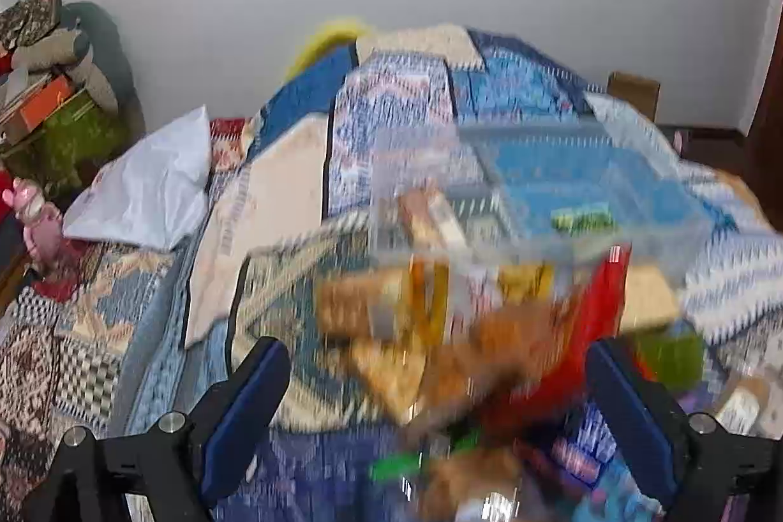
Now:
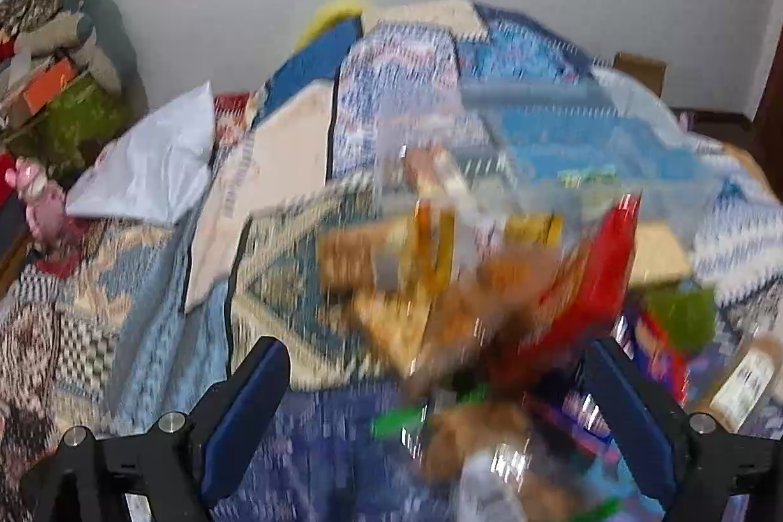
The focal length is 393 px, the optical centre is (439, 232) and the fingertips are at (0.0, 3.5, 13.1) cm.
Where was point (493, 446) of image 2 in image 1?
[484, 494]
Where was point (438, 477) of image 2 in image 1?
[434, 519]
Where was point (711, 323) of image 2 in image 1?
[699, 362]
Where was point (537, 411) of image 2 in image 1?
[527, 458]
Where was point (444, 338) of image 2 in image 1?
[438, 393]
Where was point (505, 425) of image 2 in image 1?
[497, 472]
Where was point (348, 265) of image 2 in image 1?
[345, 315]
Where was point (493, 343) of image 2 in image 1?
[485, 401]
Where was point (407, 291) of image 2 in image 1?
[402, 341]
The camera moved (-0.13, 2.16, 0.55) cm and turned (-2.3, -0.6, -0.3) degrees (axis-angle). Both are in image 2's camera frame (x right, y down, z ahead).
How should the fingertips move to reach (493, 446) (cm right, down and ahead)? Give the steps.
Match in image 1: (484, 494)
Lens distortion: too large to triangulate
Depth by eye ≈ 13.9 cm
Right of the camera ≈ 2.1 cm
Down from the camera ≈ 8.5 cm
From the fingertips = (right, down, depth) - fingertips = (2.1, 8.5, 13.9) - (0.0, 3.5, 13.1) = (2.1, 5.0, 0.8) cm
Between the fingers? no
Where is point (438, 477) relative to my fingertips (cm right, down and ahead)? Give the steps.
Match in image 1: (434, 519)
Lens distortion: too large to triangulate
Depth by eye ≈ 15.5 cm
Right of the camera ≈ 0.0 cm
Down from the camera ≈ 11.2 cm
From the fingertips = (right, down, depth) - fingertips = (0.0, 11.2, 15.5) - (0.0, 3.5, 13.1) = (0.0, 7.7, 2.4) cm
Between the fingers? no
